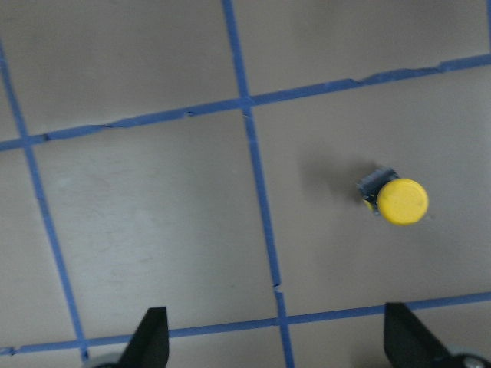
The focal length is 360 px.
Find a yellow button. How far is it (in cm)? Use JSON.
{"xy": [403, 198], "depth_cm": 28.8}
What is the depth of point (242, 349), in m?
0.41
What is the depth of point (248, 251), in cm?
38.3
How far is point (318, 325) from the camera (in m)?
0.39
